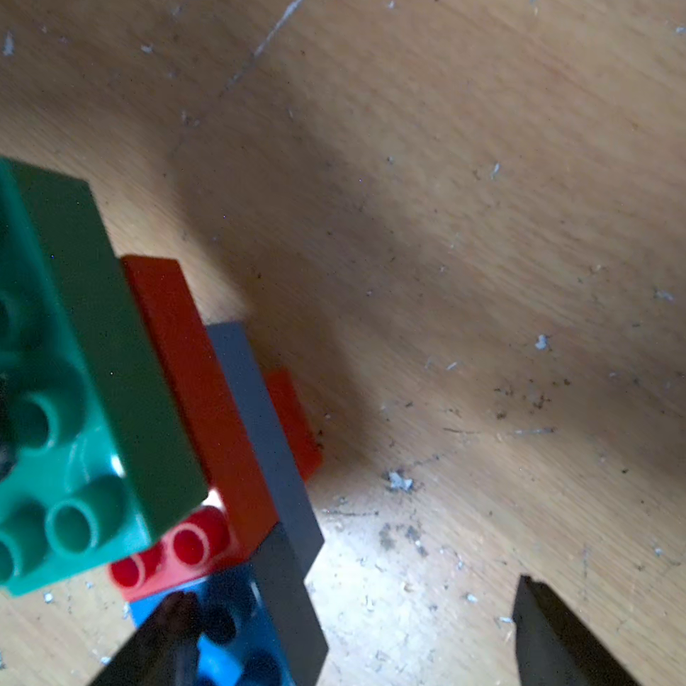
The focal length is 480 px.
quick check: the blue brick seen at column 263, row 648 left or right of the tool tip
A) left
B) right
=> A)
